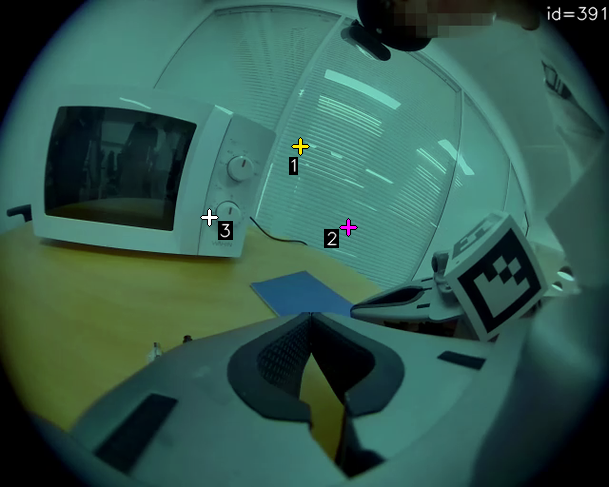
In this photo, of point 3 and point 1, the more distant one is point 1.
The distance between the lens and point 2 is 72.7 cm.
